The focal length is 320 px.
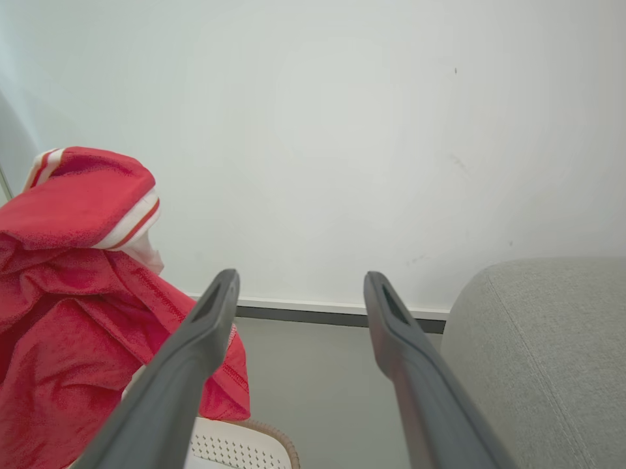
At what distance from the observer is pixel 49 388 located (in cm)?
20.4

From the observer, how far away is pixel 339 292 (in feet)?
2.713

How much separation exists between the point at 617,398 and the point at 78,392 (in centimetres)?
41.4

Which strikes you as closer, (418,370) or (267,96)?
(418,370)

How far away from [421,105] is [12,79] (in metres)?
0.978

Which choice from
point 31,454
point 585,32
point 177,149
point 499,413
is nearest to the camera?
point 31,454

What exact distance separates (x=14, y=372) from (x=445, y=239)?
72.4cm

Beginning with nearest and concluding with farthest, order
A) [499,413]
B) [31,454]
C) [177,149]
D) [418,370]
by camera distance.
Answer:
1. [418,370]
2. [31,454]
3. [499,413]
4. [177,149]

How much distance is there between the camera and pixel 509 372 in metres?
0.315

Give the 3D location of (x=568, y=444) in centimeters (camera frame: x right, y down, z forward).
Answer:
(19.7, 16.1, 22.6)

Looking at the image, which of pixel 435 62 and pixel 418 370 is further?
pixel 435 62

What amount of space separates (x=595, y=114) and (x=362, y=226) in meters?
0.470

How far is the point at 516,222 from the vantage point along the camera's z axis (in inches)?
26.43

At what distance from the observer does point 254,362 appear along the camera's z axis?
2.467 feet

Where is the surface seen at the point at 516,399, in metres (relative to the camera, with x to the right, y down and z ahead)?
(0.193, 0.157, 0.289)

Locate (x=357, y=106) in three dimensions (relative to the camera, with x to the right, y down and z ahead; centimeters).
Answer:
(8.6, -25.2, 64.9)

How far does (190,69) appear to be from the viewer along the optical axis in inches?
26.92

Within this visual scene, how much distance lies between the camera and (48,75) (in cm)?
74.8

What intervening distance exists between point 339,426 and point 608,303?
18.74 inches

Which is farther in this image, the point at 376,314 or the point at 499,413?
the point at 499,413

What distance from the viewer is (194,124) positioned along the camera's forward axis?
28.65 inches

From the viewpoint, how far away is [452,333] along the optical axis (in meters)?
0.481

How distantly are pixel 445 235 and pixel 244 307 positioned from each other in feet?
1.842
